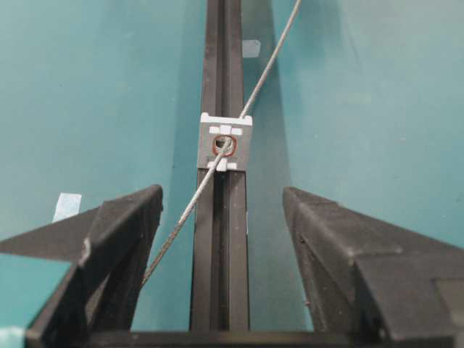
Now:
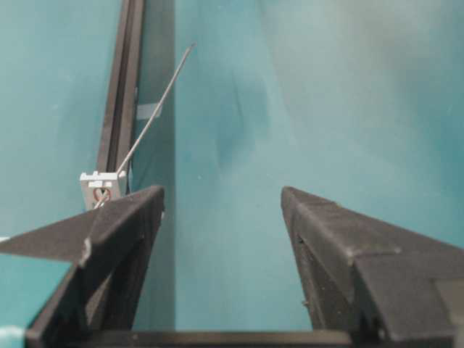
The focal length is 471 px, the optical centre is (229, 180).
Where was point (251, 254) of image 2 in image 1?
hidden
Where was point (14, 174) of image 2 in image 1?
[83, 114]
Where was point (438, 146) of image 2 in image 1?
out of view
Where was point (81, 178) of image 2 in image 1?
[202, 120]
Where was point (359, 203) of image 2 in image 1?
out of view
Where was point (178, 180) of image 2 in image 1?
[291, 137]
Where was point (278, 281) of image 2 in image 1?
hidden
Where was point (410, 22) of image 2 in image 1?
out of view
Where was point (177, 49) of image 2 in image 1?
out of view
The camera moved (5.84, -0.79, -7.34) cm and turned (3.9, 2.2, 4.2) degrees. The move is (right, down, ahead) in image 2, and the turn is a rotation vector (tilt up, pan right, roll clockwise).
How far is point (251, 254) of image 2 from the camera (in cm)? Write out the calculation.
Match in image 1: hidden, so can't triangulate
Depth ≈ 29.4 cm
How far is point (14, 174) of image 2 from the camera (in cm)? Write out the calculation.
Match in image 1: (83, 114)
Lens distortion: small
Without the rotation = (83, 114) rotated by (-3.9, -2.2, -4.2) degrees = (61, 157)
Disparity in x = 61 - 14 = 47 px
Pixels from centre = 61 - 229 = -168 px
Depth = (focal length · move right - pixels from centre · move ahead) / disparity = (471 · 5.84 - (-168) · (-7.34)) / 47 = (2750.64 - 1233.12) / 47 = 1517.52 / 47 = 32.3 cm
